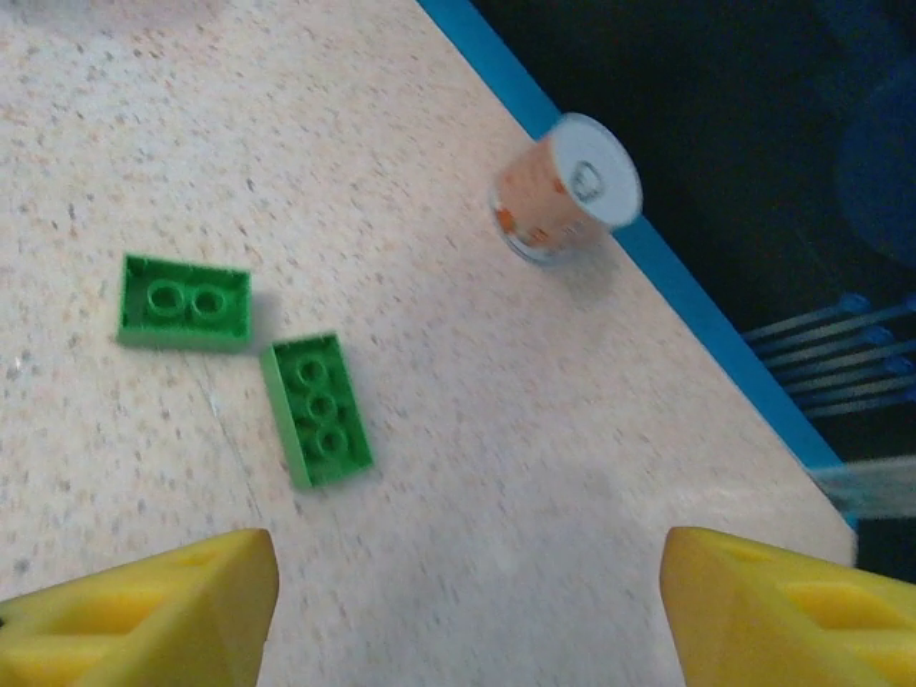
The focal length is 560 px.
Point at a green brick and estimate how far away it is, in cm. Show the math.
Location: (176, 304)
Edge pixels: (183, 348), (190, 265)
Apparent size = √((190 - 183)² + (348 - 265)²) = 83 px
True size ≈ 3.4 cm
Depth = focal length · true size / apparent size = 560 · 3.4 / 83 = 22.9 cm
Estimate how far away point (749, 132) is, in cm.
40.7
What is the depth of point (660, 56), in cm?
40.1
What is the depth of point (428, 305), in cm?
31.9
